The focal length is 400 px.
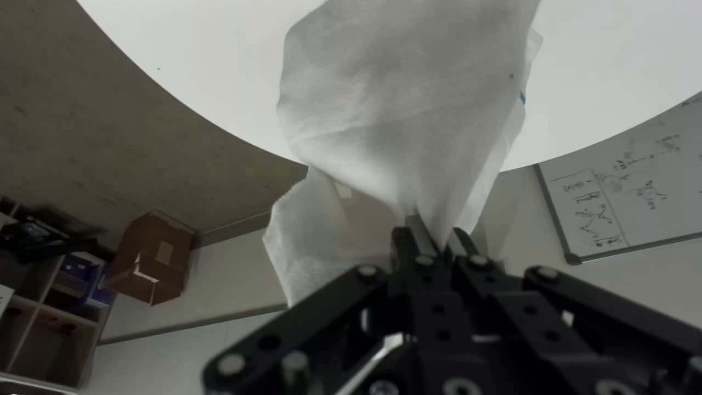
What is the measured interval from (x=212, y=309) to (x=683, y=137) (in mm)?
2135

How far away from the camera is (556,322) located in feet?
0.311

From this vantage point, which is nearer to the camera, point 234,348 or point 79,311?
point 234,348

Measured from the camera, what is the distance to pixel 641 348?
10.0 centimetres

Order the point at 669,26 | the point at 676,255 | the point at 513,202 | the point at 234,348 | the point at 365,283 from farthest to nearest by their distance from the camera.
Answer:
1. the point at 513,202
2. the point at 676,255
3. the point at 669,26
4. the point at 365,283
5. the point at 234,348

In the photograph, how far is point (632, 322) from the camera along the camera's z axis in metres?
0.102

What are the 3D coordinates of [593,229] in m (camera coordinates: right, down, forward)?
(0.718, 0.092, 1.200)

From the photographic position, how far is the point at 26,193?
7.192 ft

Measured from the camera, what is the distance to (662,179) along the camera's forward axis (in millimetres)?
1173

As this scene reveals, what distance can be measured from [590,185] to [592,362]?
1370 mm

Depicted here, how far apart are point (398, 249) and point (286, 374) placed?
6.8 centimetres

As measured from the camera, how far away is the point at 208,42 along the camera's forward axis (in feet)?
1.748

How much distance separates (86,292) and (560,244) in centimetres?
269.1

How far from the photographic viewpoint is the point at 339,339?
0.105m

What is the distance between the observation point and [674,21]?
498 mm

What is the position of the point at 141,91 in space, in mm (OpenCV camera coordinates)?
(-809, -414, 1550)

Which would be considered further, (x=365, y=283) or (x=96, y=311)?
(x=96, y=311)

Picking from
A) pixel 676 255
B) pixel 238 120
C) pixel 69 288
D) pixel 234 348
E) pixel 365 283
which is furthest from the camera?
pixel 69 288

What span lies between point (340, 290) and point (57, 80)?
1.840 metres

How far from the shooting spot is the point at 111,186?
209.7 cm

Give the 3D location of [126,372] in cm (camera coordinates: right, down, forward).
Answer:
(-127.4, 98.2, 227.3)

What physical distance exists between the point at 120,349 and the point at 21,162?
1.177m
